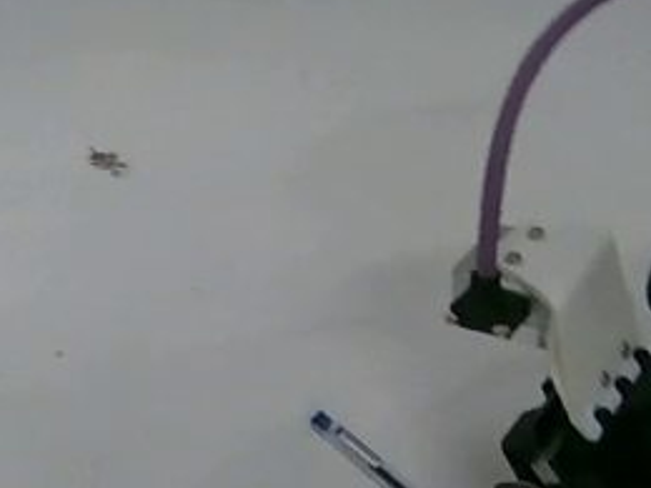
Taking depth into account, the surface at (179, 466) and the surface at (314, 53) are 0.281 m apart.
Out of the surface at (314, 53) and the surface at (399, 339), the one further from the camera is the surface at (314, 53).
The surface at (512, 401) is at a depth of 0.493 m.
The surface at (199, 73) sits 0.561 m from the camera.
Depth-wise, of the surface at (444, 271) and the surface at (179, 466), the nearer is the surface at (179, 466).
